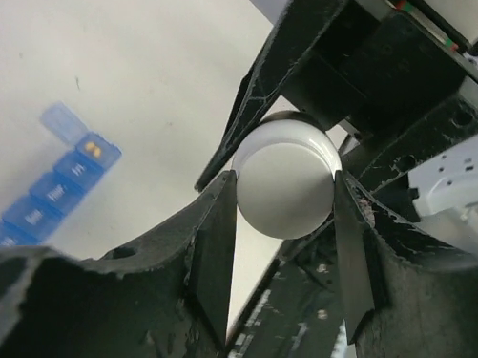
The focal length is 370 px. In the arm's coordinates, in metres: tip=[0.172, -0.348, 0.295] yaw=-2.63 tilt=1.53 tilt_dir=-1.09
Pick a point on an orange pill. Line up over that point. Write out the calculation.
Orange pill: pixel (95, 151)
Going straight down, the gripper lands at: (286, 178)
Error right in the image ≈ -0.058 m
Error up in the image ≈ 0.132 m
Image right, in the arm's axes = (cos(yaw), sin(yaw)) = (cos(-2.63), sin(-2.63)) = (-0.872, -0.490)
Image up, in the arm's axes = (-sin(yaw), cos(yaw)) = (0.490, -0.872)
Move = error right × image right + error up × image up = -0.058 × (-0.872, -0.490) + 0.132 × (0.490, -0.872) = (0.115, -0.087) m
Target = tip + move = (0.172, -0.348) + (0.115, -0.087) = (0.287, -0.435) m
Length of the move = √(0.115² + (-0.087)²) = 0.144 m
Lined up to begin with (within 0.02 m)? 0.144 ≥ 0.02, so no
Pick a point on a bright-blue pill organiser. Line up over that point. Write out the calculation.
Bright-blue pill organiser: pixel (57, 188)
Going straight down, the gripper lands at: (286, 178)
Error right in the image ≈ -0.077 m
Error up in the image ≈ 0.085 m (as if seen from straight overhead; perspective puts the point's pixel below the landing spot)
Image right, in the arm's axes = (cos(yaw), sin(yaw)) = (cos(-2.63), sin(-2.63)) = (-0.872, -0.490)
Image up, in the arm's axes = (-sin(yaw), cos(yaw)) = (0.490, -0.872)
Move = error right × image right + error up × image up = -0.077 × (-0.872, -0.490) + 0.085 × (0.490, -0.872) = (0.109, -0.036) m
Target = tip + move = (0.172, -0.348) + (0.109, -0.036) = (0.281, -0.384) m
Length of the move = √(0.109² + (-0.036)²) = 0.115 m
Lined up to begin with (within 0.02 m)? 0.115 ≥ 0.02, so no
